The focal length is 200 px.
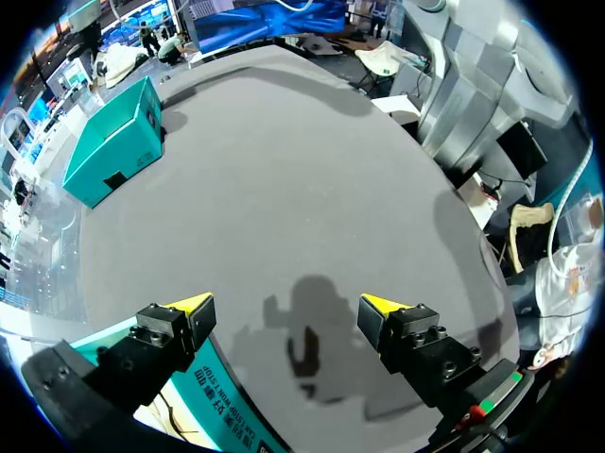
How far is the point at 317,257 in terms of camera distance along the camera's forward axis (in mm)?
321

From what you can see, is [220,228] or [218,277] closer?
[218,277]

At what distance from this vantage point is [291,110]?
1.516 ft

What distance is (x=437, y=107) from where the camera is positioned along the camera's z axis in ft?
1.747

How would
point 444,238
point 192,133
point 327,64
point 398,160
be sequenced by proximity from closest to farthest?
point 444,238, point 398,160, point 192,133, point 327,64

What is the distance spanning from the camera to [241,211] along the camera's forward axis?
1.153 feet

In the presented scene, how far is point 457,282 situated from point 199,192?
555mm

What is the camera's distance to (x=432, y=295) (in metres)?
0.288

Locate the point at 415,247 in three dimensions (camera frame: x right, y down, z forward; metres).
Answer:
(0.222, 0.042, 0.324)

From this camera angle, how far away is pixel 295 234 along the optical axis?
0.336 metres

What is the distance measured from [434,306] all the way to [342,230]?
230mm

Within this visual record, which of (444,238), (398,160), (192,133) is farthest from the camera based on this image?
(192,133)

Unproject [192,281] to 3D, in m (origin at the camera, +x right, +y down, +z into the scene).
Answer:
(-0.178, 0.097, 0.302)

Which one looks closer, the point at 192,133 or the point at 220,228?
the point at 220,228

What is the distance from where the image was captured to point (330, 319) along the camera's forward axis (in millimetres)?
282

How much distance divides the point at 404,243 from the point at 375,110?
1.287 ft

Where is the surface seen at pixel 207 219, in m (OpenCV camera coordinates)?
(-0.164, -0.011, 0.346)

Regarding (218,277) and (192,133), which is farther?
(192,133)

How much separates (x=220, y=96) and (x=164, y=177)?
0.327 meters

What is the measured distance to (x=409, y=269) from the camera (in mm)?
309

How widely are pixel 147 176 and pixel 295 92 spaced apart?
0.469 metres

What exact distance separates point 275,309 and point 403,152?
0.439 metres

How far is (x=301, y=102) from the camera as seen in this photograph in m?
0.478
